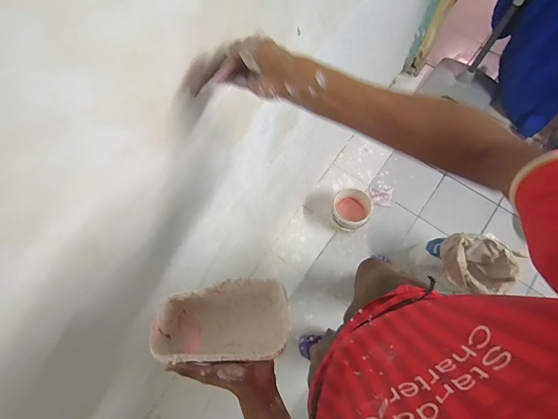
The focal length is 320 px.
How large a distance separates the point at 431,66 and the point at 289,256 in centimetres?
133.1

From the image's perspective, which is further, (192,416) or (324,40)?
(192,416)

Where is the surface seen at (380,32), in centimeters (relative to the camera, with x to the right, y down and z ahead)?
(53.3, -92.6, 167.5)

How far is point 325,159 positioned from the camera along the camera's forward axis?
166.3 centimetres

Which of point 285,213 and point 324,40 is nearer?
point 324,40

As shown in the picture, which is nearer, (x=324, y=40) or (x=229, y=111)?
(x=229, y=111)

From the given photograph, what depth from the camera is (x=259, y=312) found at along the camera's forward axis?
0.50 meters

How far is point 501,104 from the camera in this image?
1.80m

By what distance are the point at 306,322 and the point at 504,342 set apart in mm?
1275

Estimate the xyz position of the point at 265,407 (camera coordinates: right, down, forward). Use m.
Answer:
(-0.019, 0.271, 0.439)

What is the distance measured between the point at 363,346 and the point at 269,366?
14.8 centimetres

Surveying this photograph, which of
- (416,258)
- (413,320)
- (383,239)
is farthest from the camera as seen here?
(383,239)

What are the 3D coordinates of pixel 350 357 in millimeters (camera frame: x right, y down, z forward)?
(111, 229, 496)

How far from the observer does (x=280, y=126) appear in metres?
0.89

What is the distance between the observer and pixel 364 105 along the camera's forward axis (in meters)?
0.38

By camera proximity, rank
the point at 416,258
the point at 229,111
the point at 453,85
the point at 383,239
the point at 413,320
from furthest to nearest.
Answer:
the point at 453,85, the point at 383,239, the point at 416,258, the point at 229,111, the point at 413,320

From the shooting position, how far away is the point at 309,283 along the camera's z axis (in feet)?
5.07

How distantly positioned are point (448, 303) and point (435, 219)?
1.21 metres

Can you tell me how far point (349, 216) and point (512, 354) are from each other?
1.35 meters

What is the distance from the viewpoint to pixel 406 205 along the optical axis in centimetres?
161.3

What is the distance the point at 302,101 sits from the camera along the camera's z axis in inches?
15.38

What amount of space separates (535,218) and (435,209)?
4.465 ft

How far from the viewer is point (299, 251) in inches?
63.01
